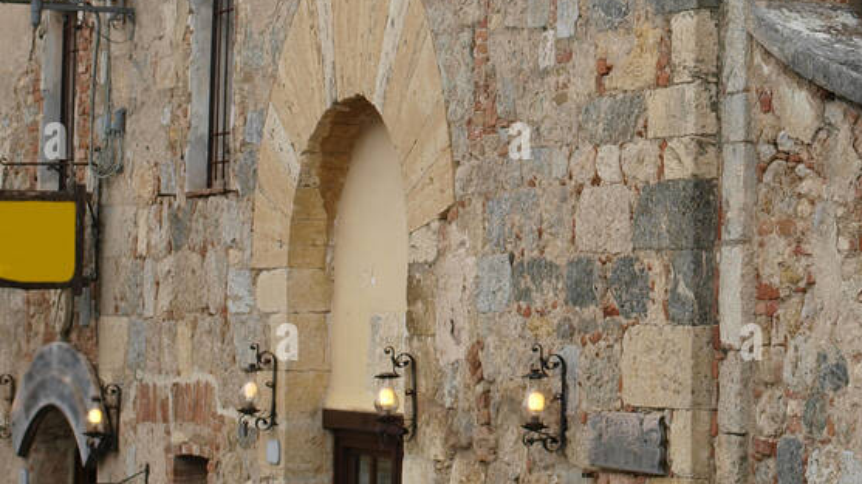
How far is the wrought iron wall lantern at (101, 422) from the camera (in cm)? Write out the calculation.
Edge pixels: (105, 385), (99, 459)
Actual size ≈ 41.6 cm
Size in the image = √((105 - 99)² + (459 - 385)²) = 74 px
Focal length ≈ 2780 px
Distance from the camera = focal length × actual size / size in the image = 2780 × 41.6 / 74 = 1562.8 cm
